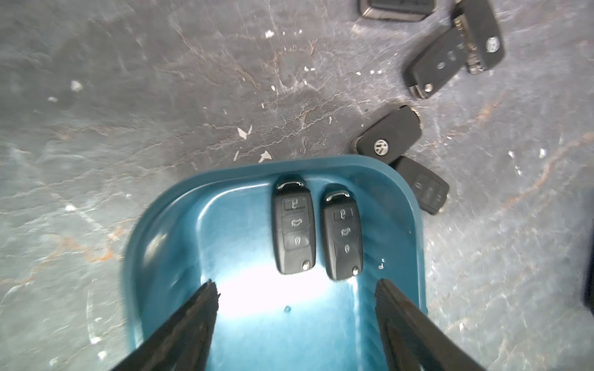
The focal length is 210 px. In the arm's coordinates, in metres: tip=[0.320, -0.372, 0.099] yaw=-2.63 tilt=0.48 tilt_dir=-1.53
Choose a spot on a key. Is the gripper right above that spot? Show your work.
Key: at (294, 224)
Spot straight below the gripper: (277, 246)
Error right in the picture ≈ 0.013 m
Error up in the picture ≈ 0.015 m
Picture right, in the arm's axes = (cos(yaw), sin(yaw)) = (cos(-2.63), sin(-2.63)) = (-0.872, -0.490)
Picture up, in the arm's axes = (-sin(yaw), cos(yaw)) = (0.490, -0.872)
Move = error right × picture right + error up × picture up = 0.013 × (-0.872, -0.490) + 0.015 × (0.490, -0.872) = (-0.004, -0.019) m
New position = tip + move = (0.320, -0.372) + (-0.004, -0.019) = (0.316, -0.391) m
Distance to move = √((-0.004)² + (-0.019)²) = 0.019 m
Lined up (within 0.02 m)? 0.019 < 0.02, so yes
